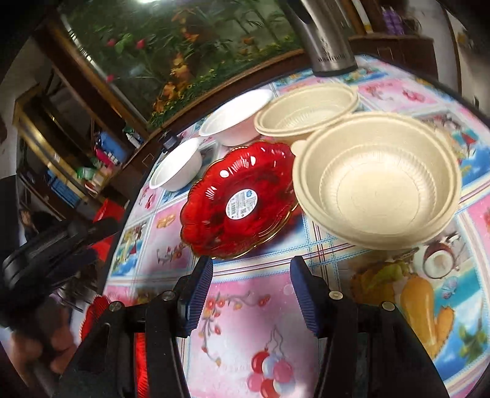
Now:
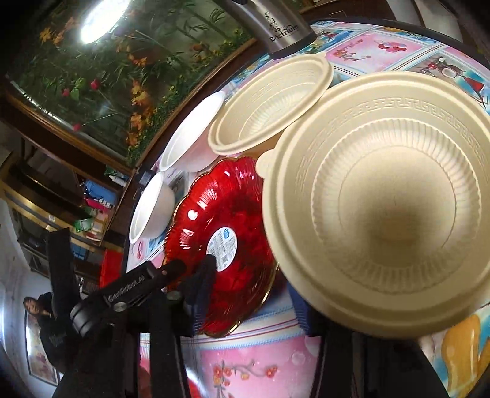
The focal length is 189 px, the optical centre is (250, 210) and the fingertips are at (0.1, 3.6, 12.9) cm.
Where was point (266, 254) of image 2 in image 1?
[279, 211]
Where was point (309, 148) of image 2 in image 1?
[329, 147]
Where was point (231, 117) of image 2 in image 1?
[273, 112]
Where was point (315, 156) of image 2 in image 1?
[331, 154]
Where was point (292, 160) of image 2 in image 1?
[315, 151]
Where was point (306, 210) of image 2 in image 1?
[317, 184]
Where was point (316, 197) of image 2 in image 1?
[324, 179]
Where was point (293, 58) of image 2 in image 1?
[333, 84]
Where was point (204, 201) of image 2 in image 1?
[235, 167]
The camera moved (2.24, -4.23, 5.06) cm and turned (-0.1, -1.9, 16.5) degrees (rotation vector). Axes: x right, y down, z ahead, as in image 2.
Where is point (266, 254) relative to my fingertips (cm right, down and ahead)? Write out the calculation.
Match in image 1: (279, 211)
Lens distortion: small
Corrected for the turn = (279, 211) rotated by (0.1, 1.9, -16.5) degrees = (284, 201)
Shift in y = 201 - 254 = -53 px
Pixels from centre = 201 - 210 = -9 px
Depth = (focal length * move down - pixels from centre * move ahead) / shift = (189 * (-4.23) - (-9) * 5.06) / (-53) = (-799.47 - (-45.54)) / (-53) = -753.93 / (-53) = 14.2 cm
Right of the camera = (x - centre x) * depth / focal length = (266 - 250) * 14.2 / 189 = 1.2 cm
Down from the camera = (y - centre y) * depth / focal length = (254 - 210) * 14.2 / 189 = 3.3 cm
Offset = (right, down, depth) - fingertips = (1.2, 3.3, 14.2) - (0.1, 3.6, 12.9) = (1.1, -0.3, 1.3) cm
Between the fingers? maybe
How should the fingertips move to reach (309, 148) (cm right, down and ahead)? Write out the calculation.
Match in image 1: (329, 147)
Lens distortion: too large to triangulate
Depth by eye: about 11.4 cm
Right of the camera: about 3.9 cm
Down from the camera: about -4.1 cm
Offset = (right, down, depth) - fingertips = (3.9, -4.1, 11.4) - (0.1, 3.6, 12.9) = (3.8, -7.7, -1.5) cm
Between the fingers? no
